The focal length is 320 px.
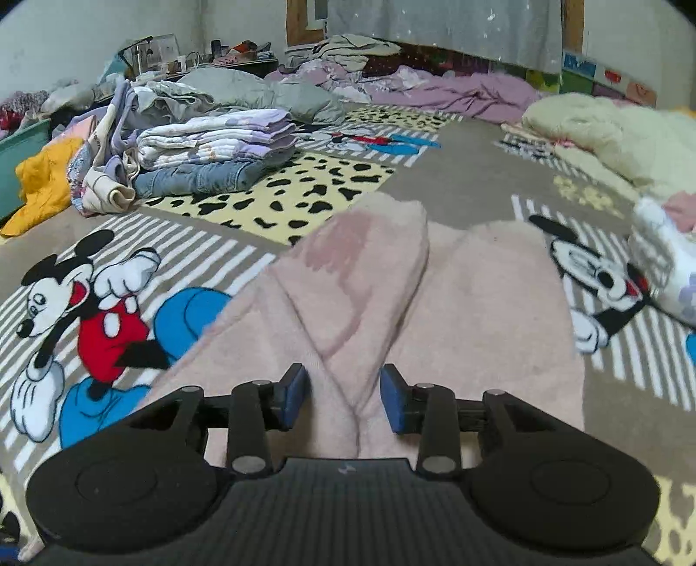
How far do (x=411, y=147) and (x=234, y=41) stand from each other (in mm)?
1841

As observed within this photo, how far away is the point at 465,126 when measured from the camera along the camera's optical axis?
0.81 meters

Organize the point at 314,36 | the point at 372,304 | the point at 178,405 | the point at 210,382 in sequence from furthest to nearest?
the point at 314,36 → the point at 372,304 → the point at 210,382 → the point at 178,405

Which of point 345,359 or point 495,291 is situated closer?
point 345,359

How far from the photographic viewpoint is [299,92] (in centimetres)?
71.0

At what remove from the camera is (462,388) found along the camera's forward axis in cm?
14.4

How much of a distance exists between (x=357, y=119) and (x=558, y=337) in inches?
31.95

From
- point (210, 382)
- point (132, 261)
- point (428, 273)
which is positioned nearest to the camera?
point (210, 382)

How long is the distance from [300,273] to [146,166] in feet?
1.30

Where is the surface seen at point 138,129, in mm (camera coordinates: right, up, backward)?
(-341, 272, -405)

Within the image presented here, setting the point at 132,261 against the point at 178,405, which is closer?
the point at 178,405

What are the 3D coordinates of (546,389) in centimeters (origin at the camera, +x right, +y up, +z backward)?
(9.8, -4.6, -13.0)

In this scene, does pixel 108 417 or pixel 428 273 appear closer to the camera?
pixel 108 417

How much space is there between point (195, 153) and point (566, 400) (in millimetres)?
510

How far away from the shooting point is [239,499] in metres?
0.05

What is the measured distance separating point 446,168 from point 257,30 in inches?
72.18

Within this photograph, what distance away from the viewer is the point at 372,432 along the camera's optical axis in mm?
122

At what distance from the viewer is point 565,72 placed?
0.93m

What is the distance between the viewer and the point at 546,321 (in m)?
0.19

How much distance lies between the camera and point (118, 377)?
0.18m

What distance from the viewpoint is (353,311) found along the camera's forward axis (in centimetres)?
18.3

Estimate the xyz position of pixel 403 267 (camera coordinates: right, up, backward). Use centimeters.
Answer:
(4.0, 1.8, -22.2)

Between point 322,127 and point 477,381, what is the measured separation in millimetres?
721
